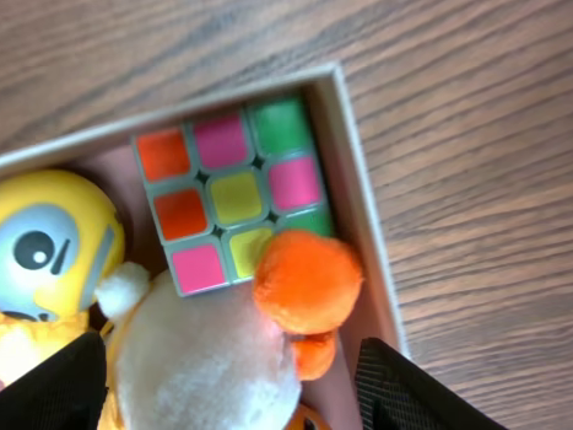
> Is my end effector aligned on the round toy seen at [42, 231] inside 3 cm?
No
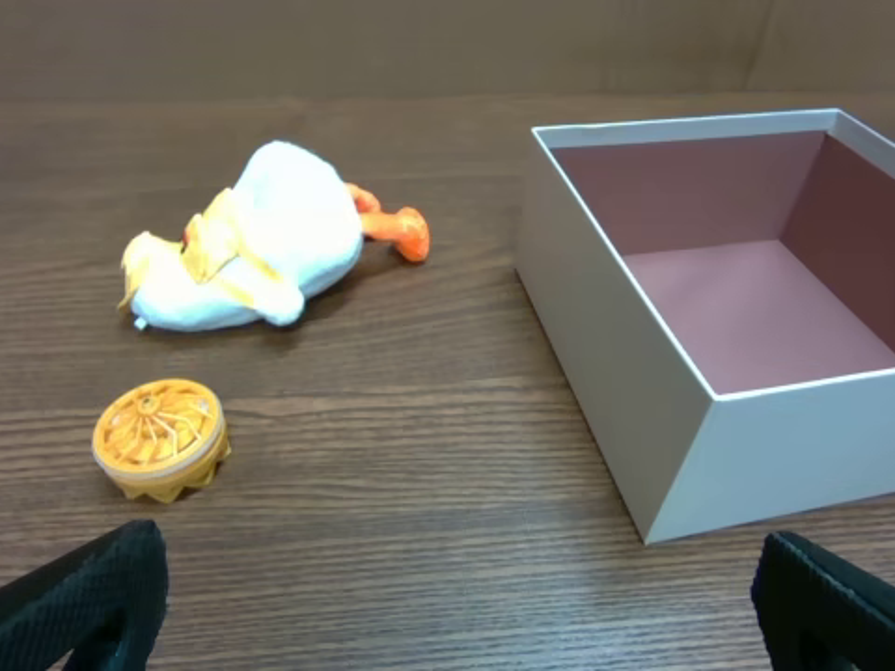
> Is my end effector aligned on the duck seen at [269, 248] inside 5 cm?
No
